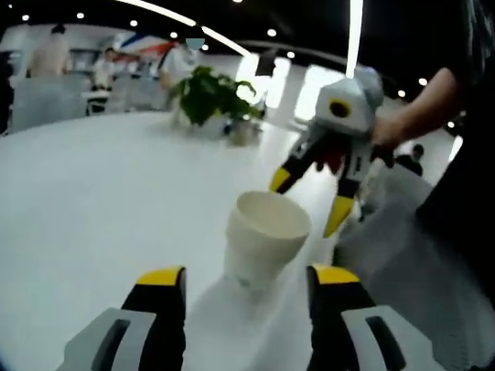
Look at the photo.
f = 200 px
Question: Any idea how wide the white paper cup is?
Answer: 2.5 inches

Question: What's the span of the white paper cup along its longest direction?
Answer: 3.8 inches

